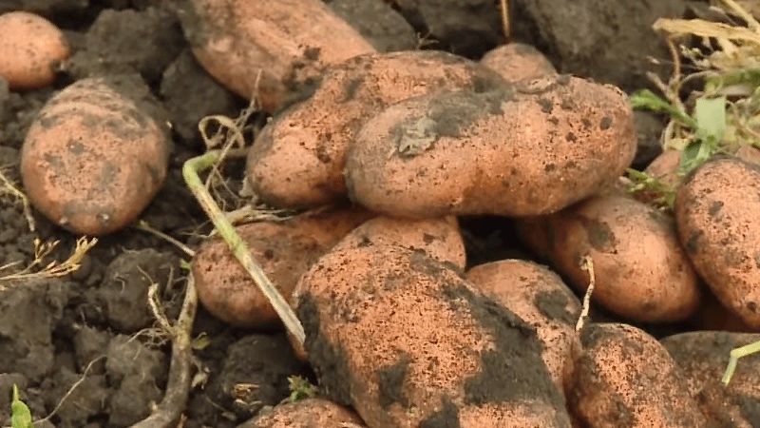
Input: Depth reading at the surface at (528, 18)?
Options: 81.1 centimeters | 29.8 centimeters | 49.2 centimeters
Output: 81.1 centimeters
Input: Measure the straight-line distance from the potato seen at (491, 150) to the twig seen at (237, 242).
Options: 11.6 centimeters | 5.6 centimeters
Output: 11.6 centimeters
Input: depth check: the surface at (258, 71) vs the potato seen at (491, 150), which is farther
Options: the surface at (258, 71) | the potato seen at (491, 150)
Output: the surface at (258, 71)
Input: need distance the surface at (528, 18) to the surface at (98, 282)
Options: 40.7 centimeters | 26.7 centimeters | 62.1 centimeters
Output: 26.7 centimeters
